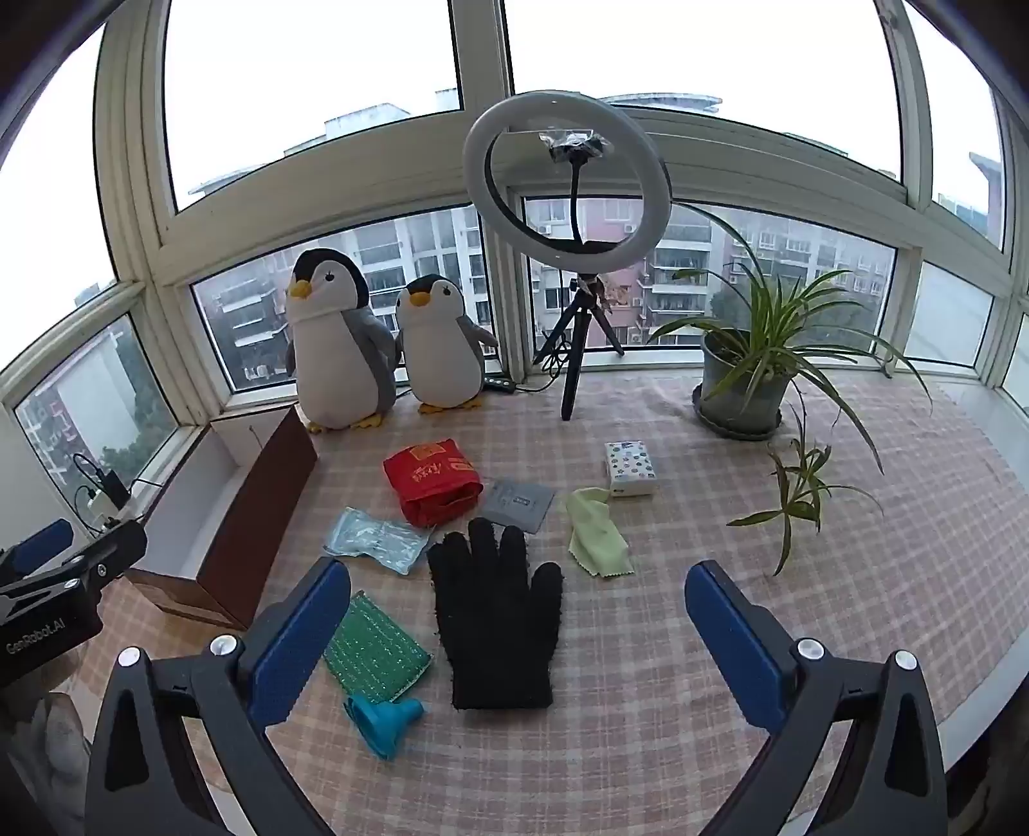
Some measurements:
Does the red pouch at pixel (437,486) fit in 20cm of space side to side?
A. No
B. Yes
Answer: B
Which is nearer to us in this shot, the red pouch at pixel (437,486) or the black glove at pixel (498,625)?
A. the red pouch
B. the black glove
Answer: B
